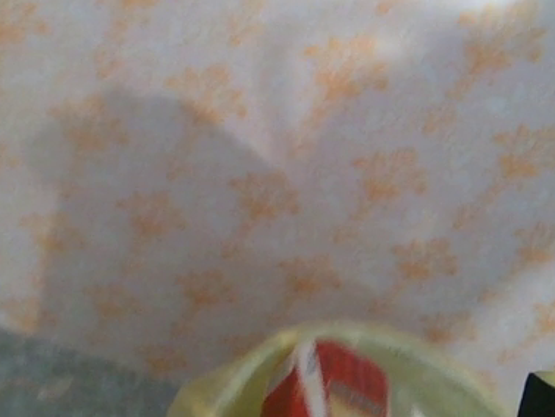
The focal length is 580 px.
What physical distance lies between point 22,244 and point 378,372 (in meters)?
0.324

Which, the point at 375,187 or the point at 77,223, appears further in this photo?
the point at 77,223

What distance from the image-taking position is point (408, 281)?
49.7 cm

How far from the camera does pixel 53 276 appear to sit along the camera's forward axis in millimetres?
520

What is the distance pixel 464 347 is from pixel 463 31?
0.318 metres

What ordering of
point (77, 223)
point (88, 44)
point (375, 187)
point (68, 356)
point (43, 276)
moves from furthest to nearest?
point (68, 356)
point (43, 276)
point (77, 223)
point (375, 187)
point (88, 44)

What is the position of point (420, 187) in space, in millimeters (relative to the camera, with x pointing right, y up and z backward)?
(104, 16, -429)

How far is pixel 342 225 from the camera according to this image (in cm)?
45.8

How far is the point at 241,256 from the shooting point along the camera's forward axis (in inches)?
19.21

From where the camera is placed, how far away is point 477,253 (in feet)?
1.545

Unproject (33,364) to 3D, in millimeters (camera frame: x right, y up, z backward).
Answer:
(-243, -156, -564)

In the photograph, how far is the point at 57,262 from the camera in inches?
19.96

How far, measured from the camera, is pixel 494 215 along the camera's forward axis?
44.4 cm

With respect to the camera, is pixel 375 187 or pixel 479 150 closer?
pixel 479 150

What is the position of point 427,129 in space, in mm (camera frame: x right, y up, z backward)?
(101, 53, -396)

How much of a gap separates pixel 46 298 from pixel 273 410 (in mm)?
305

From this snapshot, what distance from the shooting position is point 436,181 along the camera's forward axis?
425 mm

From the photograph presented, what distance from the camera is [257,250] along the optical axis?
48.3cm

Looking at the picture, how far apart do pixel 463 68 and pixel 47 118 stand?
0.285m

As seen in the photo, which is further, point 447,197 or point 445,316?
point 445,316

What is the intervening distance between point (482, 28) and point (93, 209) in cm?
31.4

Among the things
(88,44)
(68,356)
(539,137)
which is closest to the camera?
(88,44)
